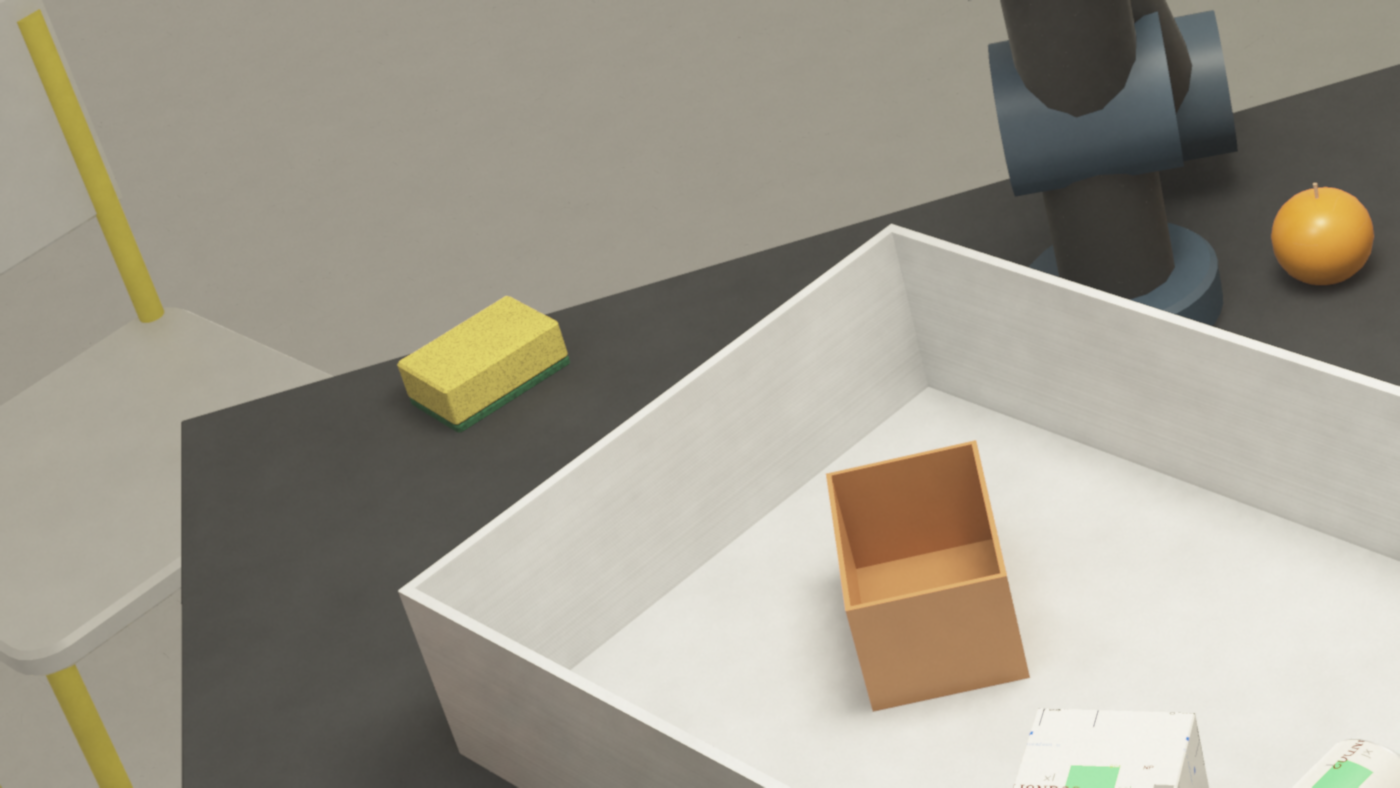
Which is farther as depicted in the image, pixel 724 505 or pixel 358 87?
pixel 358 87

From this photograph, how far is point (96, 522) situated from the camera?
268.0 cm

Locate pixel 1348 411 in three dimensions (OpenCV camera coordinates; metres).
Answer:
(0.345, 0.009, 1.509)

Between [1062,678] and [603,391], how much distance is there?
0.461 m

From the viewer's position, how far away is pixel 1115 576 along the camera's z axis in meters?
1.594

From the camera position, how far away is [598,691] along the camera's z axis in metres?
1.431

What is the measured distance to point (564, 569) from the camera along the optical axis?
63.62 inches

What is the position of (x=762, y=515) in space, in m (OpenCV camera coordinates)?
(0.038, 0.074, 1.718)

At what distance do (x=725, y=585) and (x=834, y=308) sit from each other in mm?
181

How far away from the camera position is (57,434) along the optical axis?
283.0 cm

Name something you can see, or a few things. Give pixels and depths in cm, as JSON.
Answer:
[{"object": "sponge", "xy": [483, 363], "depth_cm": 187.8}]

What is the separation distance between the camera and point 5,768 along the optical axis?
317.4 cm

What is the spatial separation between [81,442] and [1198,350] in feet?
4.992

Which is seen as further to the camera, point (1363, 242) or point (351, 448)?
point (351, 448)

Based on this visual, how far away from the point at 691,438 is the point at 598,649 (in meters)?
0.134

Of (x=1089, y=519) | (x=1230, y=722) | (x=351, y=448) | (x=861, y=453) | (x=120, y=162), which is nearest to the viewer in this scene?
(x=1230, y=722)

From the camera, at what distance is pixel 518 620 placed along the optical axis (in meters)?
1.602

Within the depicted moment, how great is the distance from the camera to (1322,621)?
152.1 centimetres
